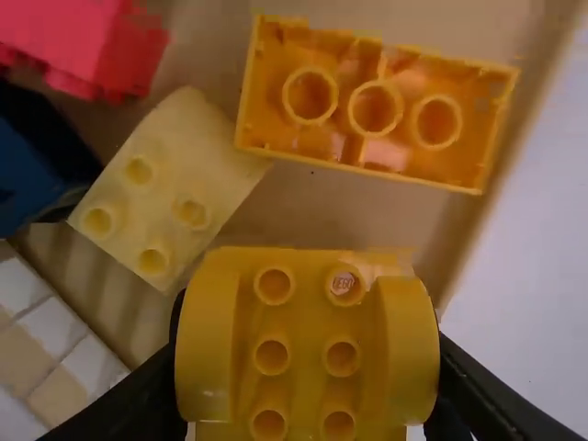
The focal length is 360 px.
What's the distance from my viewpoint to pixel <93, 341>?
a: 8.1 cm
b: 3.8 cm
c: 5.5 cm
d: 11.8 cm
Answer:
d
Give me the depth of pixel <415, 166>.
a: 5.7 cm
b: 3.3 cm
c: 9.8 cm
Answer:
c
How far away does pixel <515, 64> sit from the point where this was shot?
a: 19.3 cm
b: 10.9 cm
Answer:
b
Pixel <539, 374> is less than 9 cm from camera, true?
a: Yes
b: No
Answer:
b
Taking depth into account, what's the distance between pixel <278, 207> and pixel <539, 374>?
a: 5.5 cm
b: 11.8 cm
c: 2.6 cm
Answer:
b
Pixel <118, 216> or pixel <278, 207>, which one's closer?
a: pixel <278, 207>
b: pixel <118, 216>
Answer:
b
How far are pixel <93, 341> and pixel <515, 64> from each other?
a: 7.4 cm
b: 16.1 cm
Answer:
b
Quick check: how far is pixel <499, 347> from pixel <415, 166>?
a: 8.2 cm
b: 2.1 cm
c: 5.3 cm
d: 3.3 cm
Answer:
a
